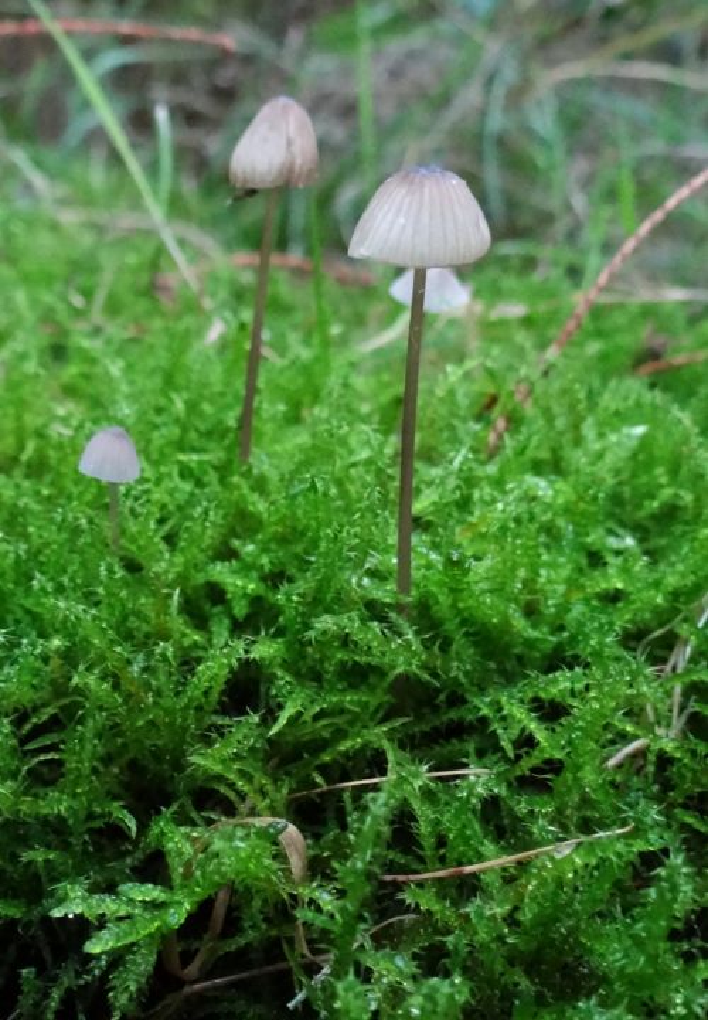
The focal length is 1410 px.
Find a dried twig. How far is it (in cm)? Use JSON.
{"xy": [511, 859], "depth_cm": 17.1}
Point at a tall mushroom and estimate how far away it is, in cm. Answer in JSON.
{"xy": [421, 247], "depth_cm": 17.4}
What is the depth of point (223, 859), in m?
0.164
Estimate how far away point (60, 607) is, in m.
0.191
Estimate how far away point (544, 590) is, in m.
0.204
